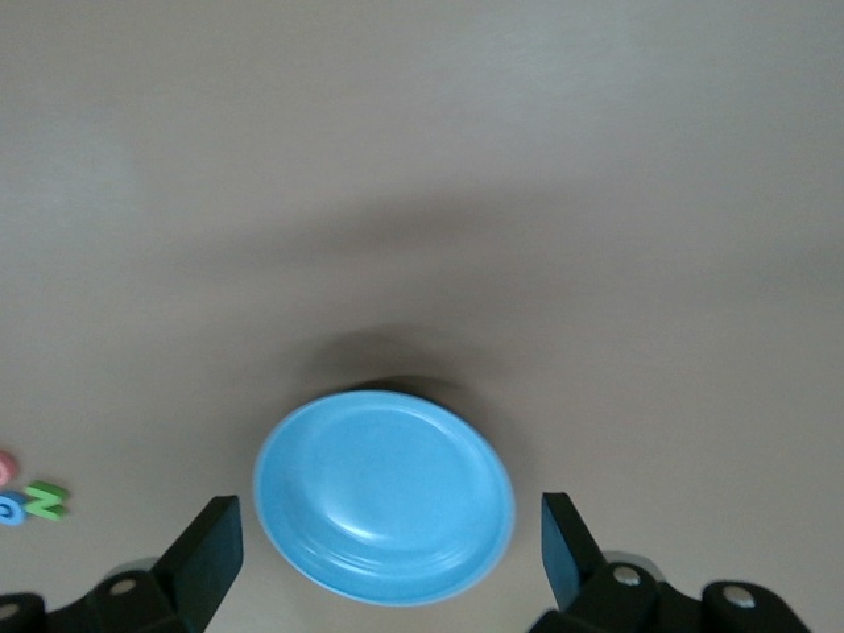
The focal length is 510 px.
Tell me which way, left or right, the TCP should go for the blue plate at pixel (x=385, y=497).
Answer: Left.
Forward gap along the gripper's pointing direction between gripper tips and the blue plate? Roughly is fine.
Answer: 9 inches.
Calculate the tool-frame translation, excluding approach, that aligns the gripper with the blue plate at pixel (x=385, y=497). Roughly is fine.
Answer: Left by 1 inch and down by 4 inches.
